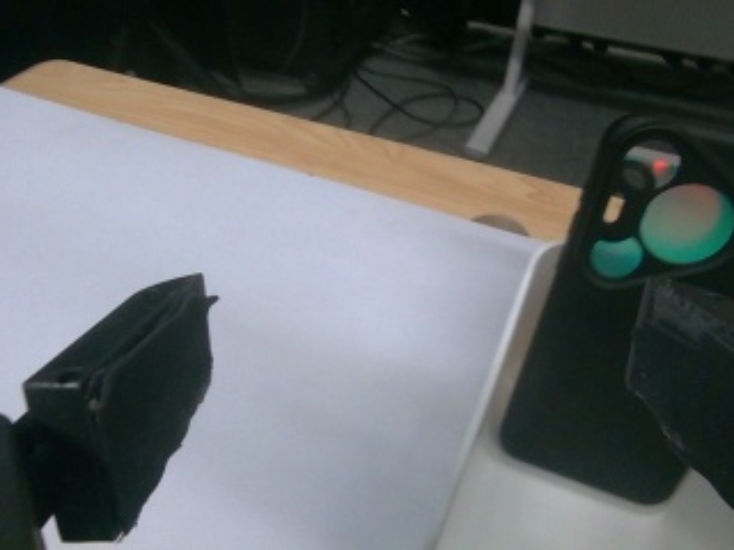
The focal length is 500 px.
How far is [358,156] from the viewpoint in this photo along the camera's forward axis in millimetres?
443

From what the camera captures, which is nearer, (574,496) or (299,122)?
(574,496)

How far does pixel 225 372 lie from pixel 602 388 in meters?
0.192

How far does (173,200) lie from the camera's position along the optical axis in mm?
378

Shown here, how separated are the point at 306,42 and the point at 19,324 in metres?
1.369

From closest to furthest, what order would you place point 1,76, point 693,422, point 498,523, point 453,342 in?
point 693,422 → point 498,523 → point 453,342 → point 1,76

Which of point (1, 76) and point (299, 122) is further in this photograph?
point (1, 76)

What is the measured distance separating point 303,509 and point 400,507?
0.148ft

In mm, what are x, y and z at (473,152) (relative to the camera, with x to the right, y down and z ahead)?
(311, -358, 1453)

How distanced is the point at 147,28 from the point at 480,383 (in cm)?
148.1

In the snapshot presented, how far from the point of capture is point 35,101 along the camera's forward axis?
1.553ft

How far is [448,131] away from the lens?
1.548 meters

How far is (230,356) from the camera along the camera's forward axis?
0.287 metres

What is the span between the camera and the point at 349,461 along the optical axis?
0.247m

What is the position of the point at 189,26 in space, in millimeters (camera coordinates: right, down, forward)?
(-495, -693, 1380)

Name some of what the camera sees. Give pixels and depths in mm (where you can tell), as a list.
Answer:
- white bin [508,379]
- black case [583,365]: 210 mm

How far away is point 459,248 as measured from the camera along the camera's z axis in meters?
0.344

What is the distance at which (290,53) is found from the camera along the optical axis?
147.2 cm
